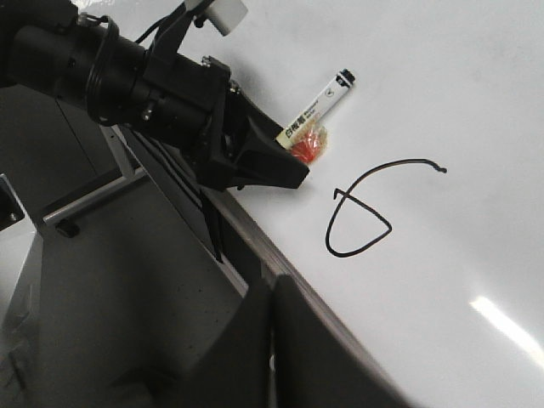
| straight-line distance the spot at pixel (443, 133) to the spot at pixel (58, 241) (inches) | 51.0 |
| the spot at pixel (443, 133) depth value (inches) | 12.0 |
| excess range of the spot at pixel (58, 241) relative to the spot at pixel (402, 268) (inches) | 39.1 |
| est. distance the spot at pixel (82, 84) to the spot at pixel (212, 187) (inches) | 3.9 |
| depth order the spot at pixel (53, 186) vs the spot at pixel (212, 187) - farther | spot at pixel (53, 186) |
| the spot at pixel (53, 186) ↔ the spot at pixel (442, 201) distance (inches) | 47.0 |
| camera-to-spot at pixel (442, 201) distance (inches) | 11.9 |
